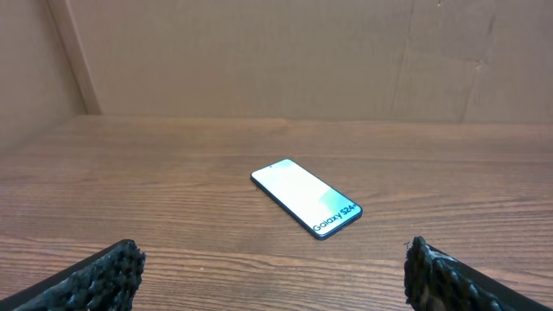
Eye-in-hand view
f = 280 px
camera-nearest of pixel (472, 285) and pixel (356, 283) = pixel (472, 285)
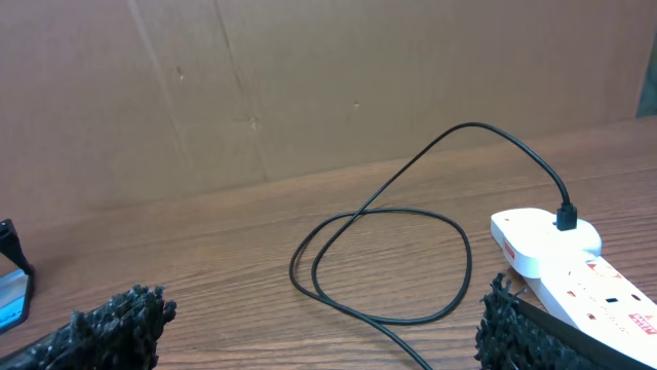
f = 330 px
camera-nearest of pixel (36, 265) and pixel (306, 235) = pixel (306, 235)
